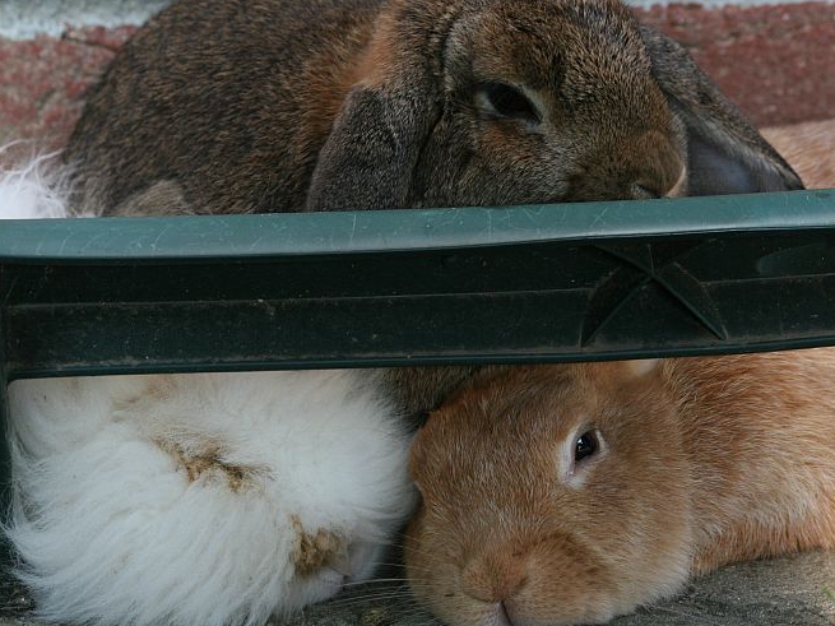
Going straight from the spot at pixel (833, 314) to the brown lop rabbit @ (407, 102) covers 18 cm.
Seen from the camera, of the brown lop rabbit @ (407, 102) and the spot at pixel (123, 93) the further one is the spot at pixel (123, 93).
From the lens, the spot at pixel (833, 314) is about 68 cm away.
